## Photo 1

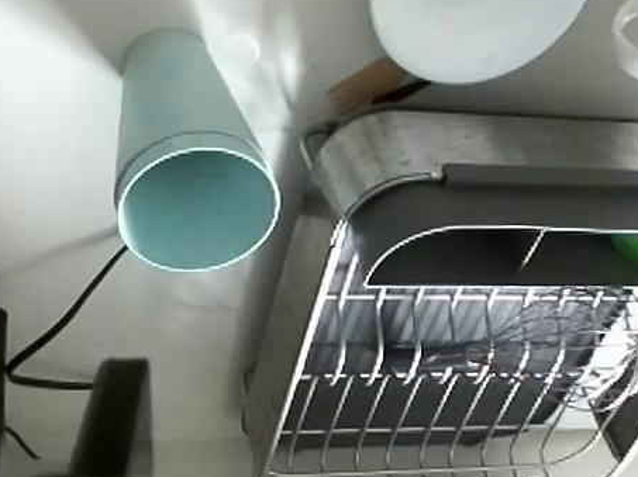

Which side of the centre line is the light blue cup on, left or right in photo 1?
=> left
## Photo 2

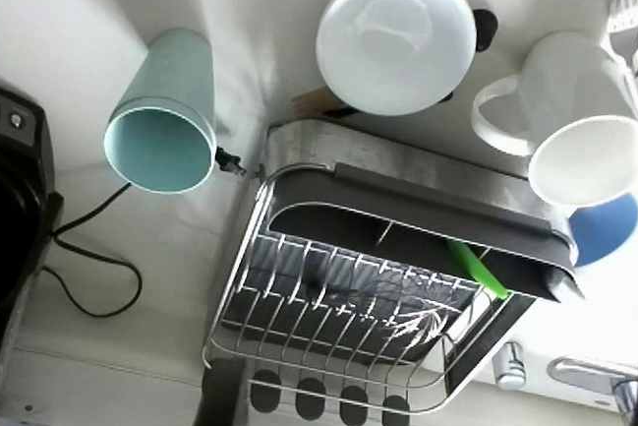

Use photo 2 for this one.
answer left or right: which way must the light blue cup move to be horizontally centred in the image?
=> right
